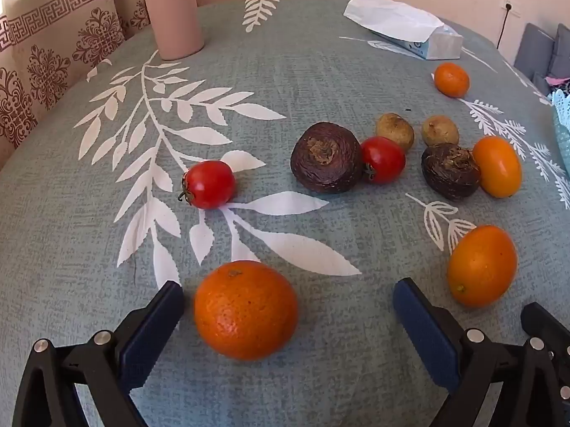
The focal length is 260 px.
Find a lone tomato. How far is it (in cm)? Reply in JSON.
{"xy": [208, 184], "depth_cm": 12.4}
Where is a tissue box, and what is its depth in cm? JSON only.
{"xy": [404, 28], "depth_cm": 23.6}
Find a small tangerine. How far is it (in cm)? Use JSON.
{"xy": [452, 79], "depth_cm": 19.2}
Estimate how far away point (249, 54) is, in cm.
24.9
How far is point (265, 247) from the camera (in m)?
0.125
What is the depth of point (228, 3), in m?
0.364
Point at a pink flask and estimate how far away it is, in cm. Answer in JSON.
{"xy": [171, 3], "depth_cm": 21.0}
